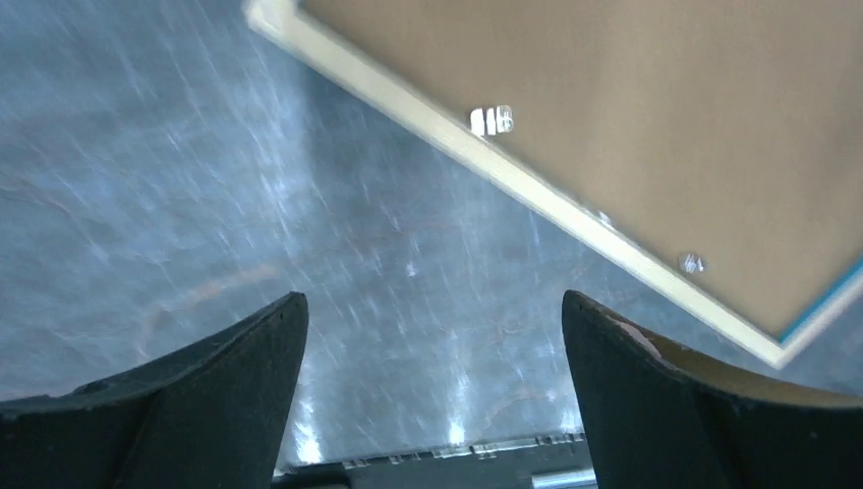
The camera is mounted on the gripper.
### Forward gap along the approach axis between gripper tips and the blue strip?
11.2 centimeters

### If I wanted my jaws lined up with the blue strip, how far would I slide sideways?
32.0 centimeters right

